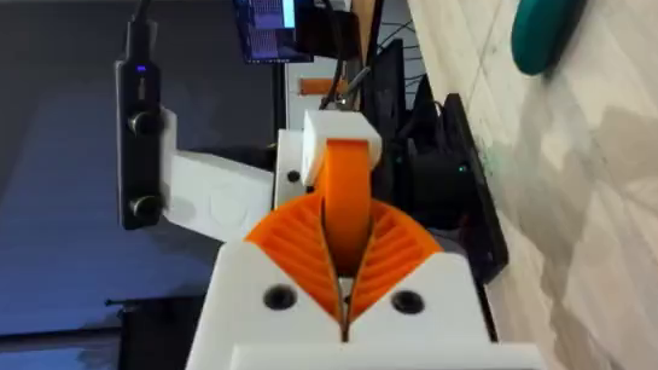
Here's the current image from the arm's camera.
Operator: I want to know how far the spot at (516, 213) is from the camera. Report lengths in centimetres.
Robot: 37.2 cm.
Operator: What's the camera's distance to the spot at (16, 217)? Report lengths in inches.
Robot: 73.2 in.
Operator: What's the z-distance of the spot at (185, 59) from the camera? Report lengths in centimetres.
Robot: 209.3 cm.
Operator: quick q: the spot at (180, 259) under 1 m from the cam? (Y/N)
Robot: N.
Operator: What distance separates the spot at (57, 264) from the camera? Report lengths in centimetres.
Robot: 184.7 cm.
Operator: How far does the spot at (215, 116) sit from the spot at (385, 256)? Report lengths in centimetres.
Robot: 202.7 cm.
